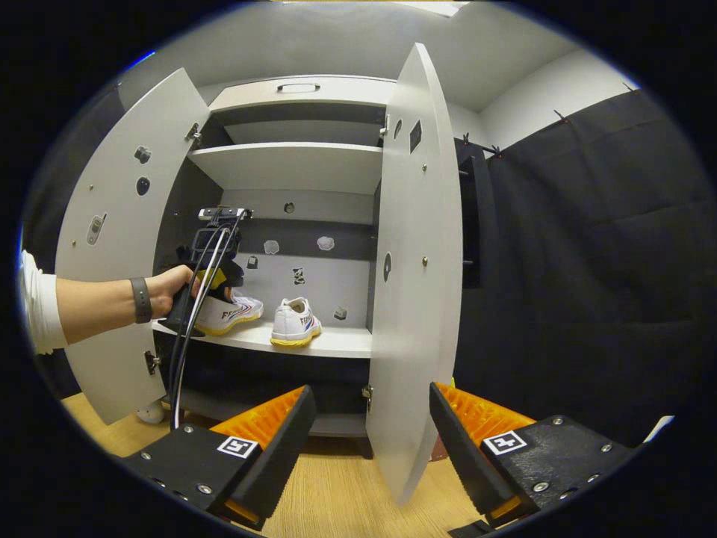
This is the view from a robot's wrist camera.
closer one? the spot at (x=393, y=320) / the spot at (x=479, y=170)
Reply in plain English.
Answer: In this photo, of the spot at (x=393, y=320) and the spot at (x=479, y=170), the one closer to the camera is the spot at (x=393, y=320).
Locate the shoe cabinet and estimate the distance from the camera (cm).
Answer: (x=296, y=169), 54.4 cm
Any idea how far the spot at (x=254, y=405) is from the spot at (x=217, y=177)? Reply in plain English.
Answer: distance from the spot at (x=254, y=405) to the spot at (x=217, y=177) is roughly 67.2 cm
